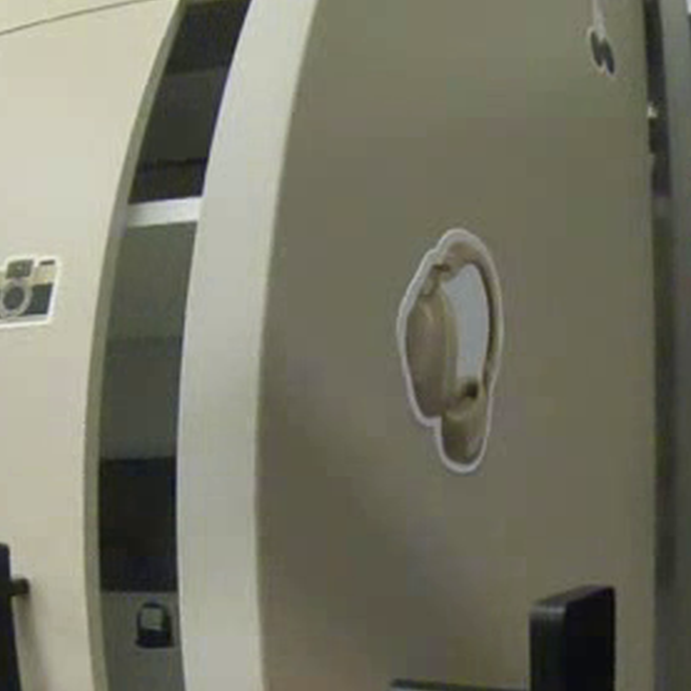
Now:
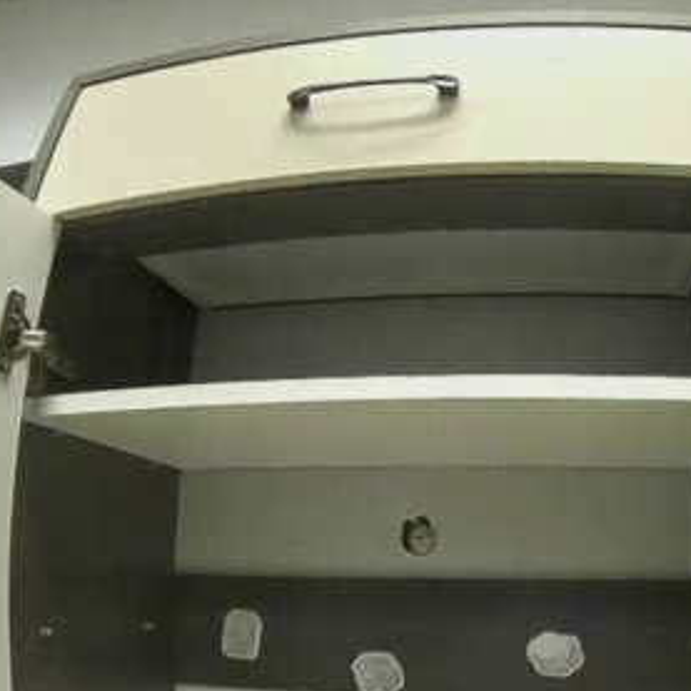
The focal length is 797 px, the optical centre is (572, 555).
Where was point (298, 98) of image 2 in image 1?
out of view
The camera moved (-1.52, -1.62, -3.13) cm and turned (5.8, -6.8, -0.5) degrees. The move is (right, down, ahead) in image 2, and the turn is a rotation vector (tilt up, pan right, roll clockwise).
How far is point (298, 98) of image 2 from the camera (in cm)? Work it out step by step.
Match in image 1: out of view, so can't triangulate
Estimated depth ~ 16.0 cm
